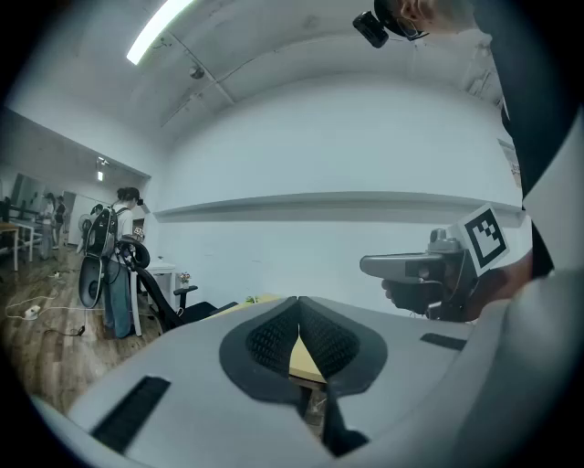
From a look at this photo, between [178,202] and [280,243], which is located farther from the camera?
[178,202]

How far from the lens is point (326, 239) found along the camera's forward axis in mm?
991

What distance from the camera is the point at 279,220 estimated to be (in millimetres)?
1130

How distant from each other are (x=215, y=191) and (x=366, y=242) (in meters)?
1.390

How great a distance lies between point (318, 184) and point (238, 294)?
3.725ft

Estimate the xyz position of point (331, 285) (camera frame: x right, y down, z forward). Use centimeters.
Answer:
(26.6, 38.1, 92.6)

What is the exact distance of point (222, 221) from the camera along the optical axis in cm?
133.2

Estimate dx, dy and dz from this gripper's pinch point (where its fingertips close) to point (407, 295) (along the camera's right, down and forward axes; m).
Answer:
(0.149, 0.035, 0.040)

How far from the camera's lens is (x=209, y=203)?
1239mm

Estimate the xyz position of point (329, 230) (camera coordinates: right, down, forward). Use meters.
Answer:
(0.262, -0.010, 0.994)

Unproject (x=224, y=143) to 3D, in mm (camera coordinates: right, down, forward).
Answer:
(-797, -1026, 1328)

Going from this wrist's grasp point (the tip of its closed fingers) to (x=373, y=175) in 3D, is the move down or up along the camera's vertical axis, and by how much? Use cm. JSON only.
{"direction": "up", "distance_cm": 42.7}

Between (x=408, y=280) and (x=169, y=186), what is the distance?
8.710ft

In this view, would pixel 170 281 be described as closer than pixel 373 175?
No

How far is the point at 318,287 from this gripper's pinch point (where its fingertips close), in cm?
92.5

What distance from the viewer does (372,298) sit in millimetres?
827

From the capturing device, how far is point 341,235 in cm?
96.3

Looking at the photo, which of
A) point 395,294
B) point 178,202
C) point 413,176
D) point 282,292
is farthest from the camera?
point 178,202

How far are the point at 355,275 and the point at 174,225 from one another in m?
2.334

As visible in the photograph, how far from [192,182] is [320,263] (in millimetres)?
1690

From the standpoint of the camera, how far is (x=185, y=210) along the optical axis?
1.530 meters

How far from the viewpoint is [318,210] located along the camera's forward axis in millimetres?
1043

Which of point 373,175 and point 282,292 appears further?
point 282,292

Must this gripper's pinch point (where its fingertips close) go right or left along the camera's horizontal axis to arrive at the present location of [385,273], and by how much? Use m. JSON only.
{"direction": "right", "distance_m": 0.109}

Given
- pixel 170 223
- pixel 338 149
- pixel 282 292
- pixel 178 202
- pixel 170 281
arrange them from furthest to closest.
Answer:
pixel 170 223, pixel 178 202, pixel 170 281, pixel 282 292, pixel 338 149

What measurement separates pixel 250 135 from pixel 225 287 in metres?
1.530

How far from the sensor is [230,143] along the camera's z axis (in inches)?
50.73
